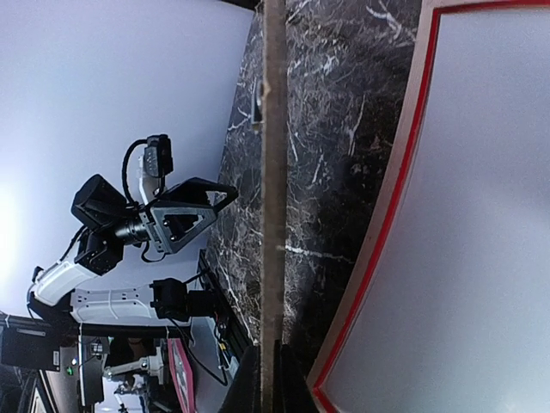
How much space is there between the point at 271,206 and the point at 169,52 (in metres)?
0.742

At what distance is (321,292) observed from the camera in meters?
0.331

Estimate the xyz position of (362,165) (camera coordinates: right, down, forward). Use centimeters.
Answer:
(9.8, -4.3, 29.3)

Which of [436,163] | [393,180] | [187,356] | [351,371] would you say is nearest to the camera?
[436,163]

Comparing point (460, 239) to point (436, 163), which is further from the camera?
point (436, 163)

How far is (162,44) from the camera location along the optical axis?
0.640 meters

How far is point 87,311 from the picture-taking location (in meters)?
0.518

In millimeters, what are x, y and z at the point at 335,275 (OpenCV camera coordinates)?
(76, 76, 314)

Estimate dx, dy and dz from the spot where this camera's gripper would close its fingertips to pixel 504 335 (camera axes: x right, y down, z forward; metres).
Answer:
(0.160, 0.035, 0.048)

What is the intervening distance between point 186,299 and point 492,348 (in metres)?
0.579

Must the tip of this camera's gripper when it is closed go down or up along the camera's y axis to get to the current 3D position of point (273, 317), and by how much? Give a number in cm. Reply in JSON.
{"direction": "up", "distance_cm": 2.1}

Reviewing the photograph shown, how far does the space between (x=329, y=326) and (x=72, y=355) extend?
1.009 meters

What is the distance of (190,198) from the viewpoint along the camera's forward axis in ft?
1.362

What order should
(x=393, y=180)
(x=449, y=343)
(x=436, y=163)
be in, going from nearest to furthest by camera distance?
(x=449, y=343) < (x=436, y=163) < (x=393, y=180)

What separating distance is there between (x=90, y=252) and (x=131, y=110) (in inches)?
16.15

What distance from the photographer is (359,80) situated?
302 millimetres

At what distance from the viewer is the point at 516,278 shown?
5.60 inches

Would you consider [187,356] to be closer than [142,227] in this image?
No

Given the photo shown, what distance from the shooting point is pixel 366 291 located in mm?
264

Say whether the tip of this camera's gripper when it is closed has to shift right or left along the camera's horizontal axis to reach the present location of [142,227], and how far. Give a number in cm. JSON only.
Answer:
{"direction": "left", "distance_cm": 17.9}

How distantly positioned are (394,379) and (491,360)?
9.7 cm

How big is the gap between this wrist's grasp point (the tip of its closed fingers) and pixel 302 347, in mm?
290

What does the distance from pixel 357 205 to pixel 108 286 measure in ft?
2.549

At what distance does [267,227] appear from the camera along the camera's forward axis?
7.5cm

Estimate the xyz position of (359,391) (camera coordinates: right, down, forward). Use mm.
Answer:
(94, 188, 251)

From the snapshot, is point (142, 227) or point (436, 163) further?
point (142, 227)

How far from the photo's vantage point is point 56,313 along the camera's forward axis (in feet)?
1.540
